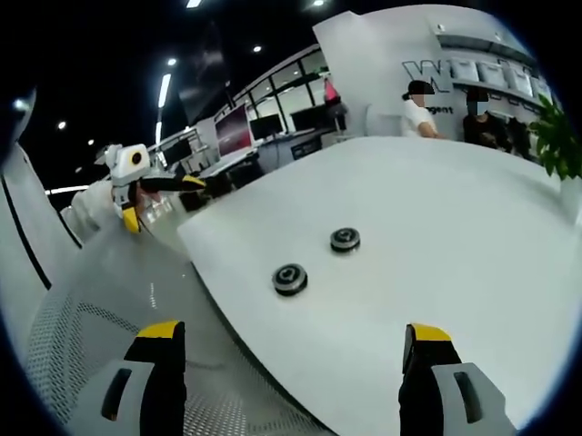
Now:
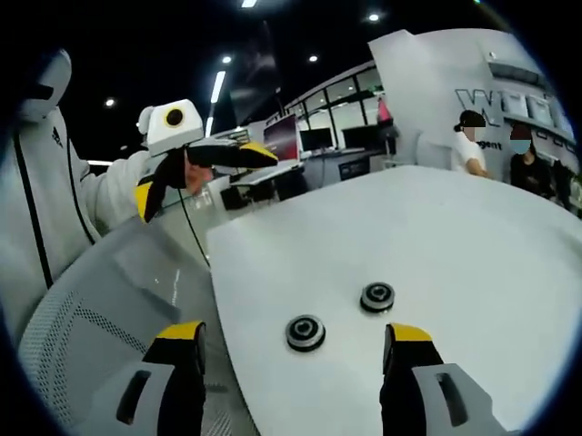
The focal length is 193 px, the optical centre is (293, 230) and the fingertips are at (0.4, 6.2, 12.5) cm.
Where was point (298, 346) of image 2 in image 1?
[285, 290]
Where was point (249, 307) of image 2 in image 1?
[233, 273]
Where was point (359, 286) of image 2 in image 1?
[327, 234]
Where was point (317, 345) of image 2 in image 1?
[302, 287]
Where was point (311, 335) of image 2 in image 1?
[295, 278]
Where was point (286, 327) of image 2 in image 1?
[273, 276]
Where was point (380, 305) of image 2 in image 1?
[348, 244]
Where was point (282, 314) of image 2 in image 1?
[264, 267]
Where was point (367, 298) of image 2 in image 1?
[336, 241]
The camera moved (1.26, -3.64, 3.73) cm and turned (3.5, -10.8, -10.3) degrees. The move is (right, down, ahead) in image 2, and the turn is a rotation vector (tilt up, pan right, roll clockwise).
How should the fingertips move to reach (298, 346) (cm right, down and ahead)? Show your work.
Same point in image 1: (285, 290)
Lens distortion: too large to triangulate
Estimated depth ≈ 17.1 cm
Right of the camera ≈ 0.6 cm
Down from the camera ≈ 11.8 cm
Offset = (right, down, depth) − fingertips = (0.6, 11.8, 17.1) − (0.4, 6.2, 12.5) = (0.2, 5.6, 4.6) cm
Between the fingers? no
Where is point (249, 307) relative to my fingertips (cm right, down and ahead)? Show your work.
Same point in image 1: (233, 273)
Lens distortion: too large to triangulate
Estimated depth ≈ 26.0 cm
Right of the camera ≈ -6.3 cm
Down from the camera ≈ 11.1 cm
Offset = (right, down, depth) − fingertips = (-6.3, 11.1, 26.0) − (0.4, 6.2, 12.5) = (-6.7, 4.9, 13.5) cm
Between the fingers? no
